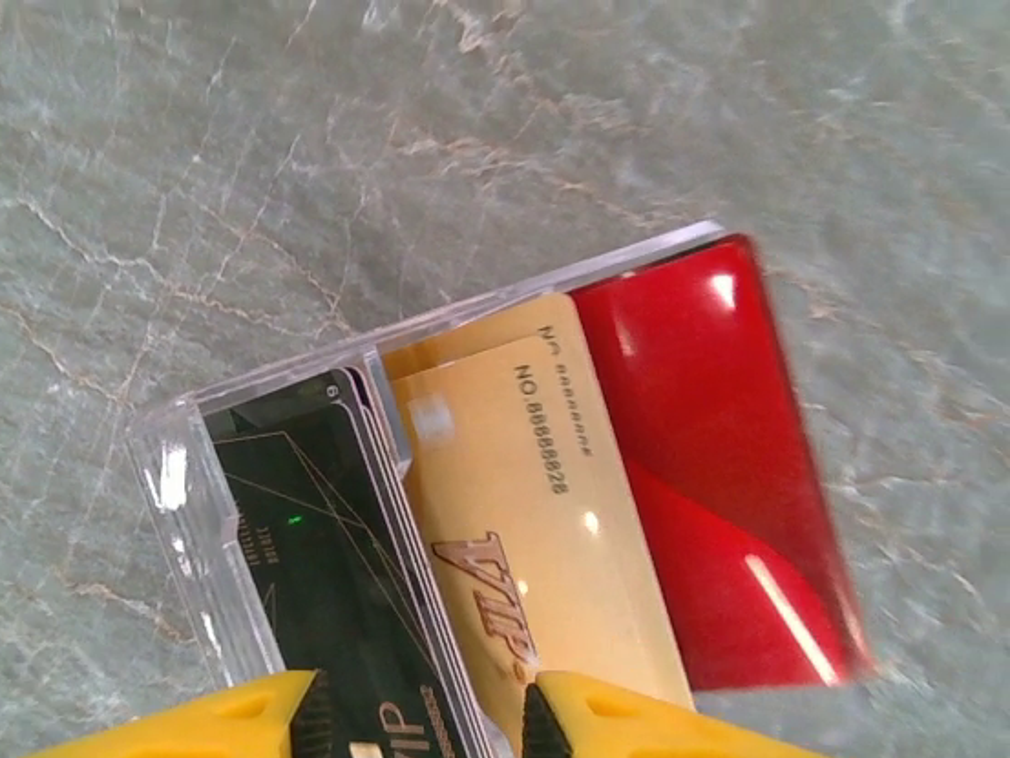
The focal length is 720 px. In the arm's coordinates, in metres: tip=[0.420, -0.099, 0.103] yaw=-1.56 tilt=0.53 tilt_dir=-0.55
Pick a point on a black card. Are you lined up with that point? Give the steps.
Black card: pixel (333, 603)
Going straight down, the gripper lands at: (357, 619)
Gap right in the picture ≈ -0.004 m
Gap up in the picture ≈ 0.003 m
Picture right, in the arm's axes = (cos(yaw), sin(yaw)) = (cos(-1.56), sin(-1.56)) = (0.011, -1.000)
Picture up, in the arm's axes = (-sin(yaw), cos(yaw)) = (1.000, 0.011)
Move = gap right · picture right + gap up · picture up = -0.004 · (0.011, -1.000) + 0.003 · (1.000, 0.011) = (0.003, 0.004) m
Target = tip + move = (0.420, -0.099) + (0.003, 0.004) = (0.423, -0.095) m
Distance to move = √(0.003² + 0.004²) = 0.005 m
Lined up (within 0.02 m)? 0.005 < 0.02, so yes
